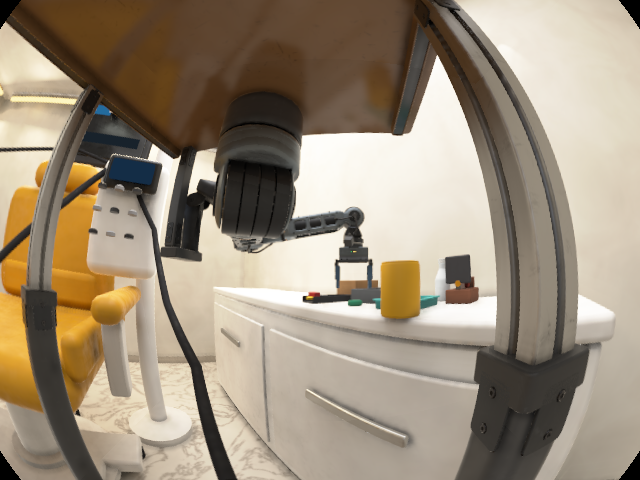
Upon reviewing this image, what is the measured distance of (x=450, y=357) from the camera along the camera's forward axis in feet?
1.216

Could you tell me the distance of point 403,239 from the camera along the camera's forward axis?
1.082m

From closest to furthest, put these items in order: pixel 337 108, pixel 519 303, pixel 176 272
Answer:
1. pixel 519 303
2. pixel 337 108
3. pixel 176 272

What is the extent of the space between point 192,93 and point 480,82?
0.406 m

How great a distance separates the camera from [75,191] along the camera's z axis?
19.76 inches

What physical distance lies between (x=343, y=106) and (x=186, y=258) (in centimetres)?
43.7

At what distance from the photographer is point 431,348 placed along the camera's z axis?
40.9 centimetres

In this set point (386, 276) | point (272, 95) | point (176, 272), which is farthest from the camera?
point (176, 272)

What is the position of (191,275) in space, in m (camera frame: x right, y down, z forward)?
(-1.465, 0.405, 2.335)

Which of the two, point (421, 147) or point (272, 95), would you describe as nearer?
point (272, 95)

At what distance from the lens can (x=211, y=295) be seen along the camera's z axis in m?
2.449

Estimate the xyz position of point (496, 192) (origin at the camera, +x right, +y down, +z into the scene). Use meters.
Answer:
(0.101, -0.027, 0.103)

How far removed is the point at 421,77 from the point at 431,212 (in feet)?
2.610

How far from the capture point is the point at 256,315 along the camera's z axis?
3.585ft

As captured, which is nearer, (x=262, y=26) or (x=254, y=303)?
(x=262, y=26)

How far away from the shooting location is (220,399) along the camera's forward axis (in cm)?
145.8

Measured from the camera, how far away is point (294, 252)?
1.854 m

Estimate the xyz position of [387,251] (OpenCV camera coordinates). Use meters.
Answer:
(0.346, 0.059, 1.151)

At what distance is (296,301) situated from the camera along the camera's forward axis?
0.924 meters

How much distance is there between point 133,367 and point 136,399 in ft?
2.372

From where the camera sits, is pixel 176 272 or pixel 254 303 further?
pixel 176 272

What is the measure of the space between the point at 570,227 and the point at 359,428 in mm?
646

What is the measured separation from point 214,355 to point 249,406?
156.1cm
